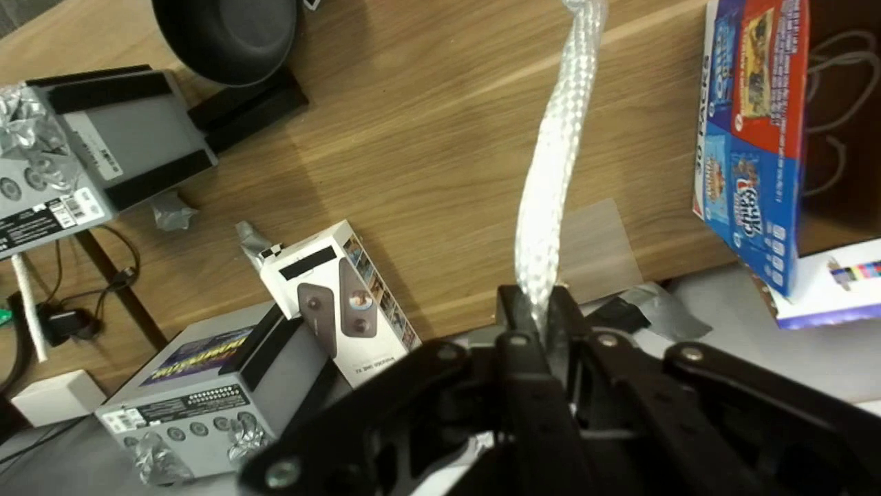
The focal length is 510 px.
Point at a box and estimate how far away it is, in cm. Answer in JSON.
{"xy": [319, 274], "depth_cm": 67.2}
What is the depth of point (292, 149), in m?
0.666
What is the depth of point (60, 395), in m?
0.903
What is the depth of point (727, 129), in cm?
49.2
